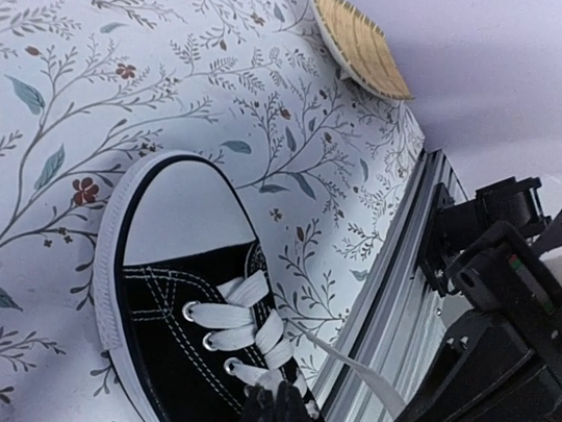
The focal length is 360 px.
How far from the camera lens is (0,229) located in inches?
4.98

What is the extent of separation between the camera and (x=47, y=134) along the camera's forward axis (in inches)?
6.10

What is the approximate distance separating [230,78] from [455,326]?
234 millimetres

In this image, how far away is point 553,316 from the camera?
0.106 m

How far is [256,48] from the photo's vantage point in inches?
12.07

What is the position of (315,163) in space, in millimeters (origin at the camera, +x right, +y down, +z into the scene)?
(31, -42, 309)

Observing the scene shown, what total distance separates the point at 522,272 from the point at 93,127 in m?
0.219

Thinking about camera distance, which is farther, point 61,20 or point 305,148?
point 305,148

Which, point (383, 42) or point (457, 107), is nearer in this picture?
point (383, 42)

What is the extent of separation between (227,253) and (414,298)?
274mm

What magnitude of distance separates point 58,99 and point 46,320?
117 mm

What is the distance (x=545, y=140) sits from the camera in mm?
525

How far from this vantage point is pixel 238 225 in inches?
6.72

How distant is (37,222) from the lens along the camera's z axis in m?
0.141

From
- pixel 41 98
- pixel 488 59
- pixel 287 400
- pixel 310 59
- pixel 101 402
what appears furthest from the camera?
pixel 488 59

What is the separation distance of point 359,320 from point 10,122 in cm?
28.3

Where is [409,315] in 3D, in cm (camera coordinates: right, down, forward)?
(13.3, 10.7, 34.1)

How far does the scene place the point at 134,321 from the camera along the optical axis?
0.133m

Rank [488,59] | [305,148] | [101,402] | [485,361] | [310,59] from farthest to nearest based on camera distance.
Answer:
[488,59] > [310,59] > [305,148] > [101,402] > [485,361]

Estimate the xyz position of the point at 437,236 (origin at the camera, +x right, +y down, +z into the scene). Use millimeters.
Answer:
(205, 32, 433)

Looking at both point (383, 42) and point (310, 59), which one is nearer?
point (310, 59)

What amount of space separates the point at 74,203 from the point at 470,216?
1.410 feet

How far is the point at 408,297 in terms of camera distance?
0.351 m
